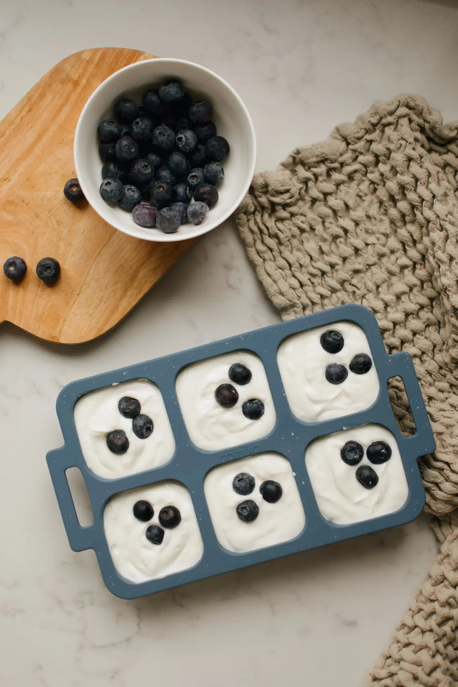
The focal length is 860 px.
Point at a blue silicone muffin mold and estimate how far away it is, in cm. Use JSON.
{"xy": [203, 462], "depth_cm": 54.6}
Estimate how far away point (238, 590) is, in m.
0.591
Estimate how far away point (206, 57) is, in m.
0.593
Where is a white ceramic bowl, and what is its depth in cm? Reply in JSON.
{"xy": [197, 89], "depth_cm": 54.0}
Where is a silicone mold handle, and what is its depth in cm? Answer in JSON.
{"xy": [66, 501], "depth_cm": 54.7}
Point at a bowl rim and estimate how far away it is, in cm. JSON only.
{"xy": [153, 234], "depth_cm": 53.3}
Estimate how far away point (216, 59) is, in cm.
59.4
